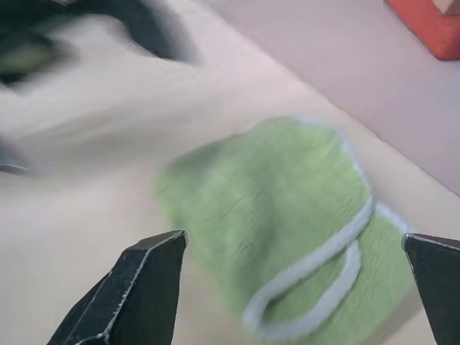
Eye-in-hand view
In reality, the towel at (282, 215) is 19 cm wide.
Looking through the camera, the towel at (282, 215) is about 26 cm away.
